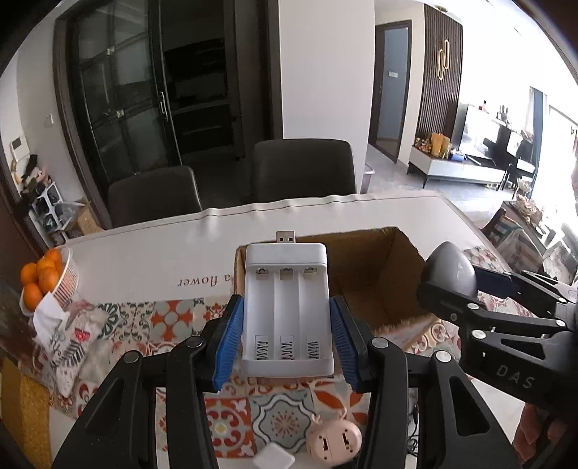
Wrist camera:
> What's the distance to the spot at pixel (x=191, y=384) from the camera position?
5.6 centimeters.
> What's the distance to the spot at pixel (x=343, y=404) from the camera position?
25.6 centimeters.
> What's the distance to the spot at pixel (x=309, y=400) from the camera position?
26.4 centimeters.
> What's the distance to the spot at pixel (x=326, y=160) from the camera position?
74.8 centimeters.
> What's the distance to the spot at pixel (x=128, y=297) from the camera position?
39.2 centimeters.
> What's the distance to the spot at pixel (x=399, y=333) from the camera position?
20.1 centimeters.
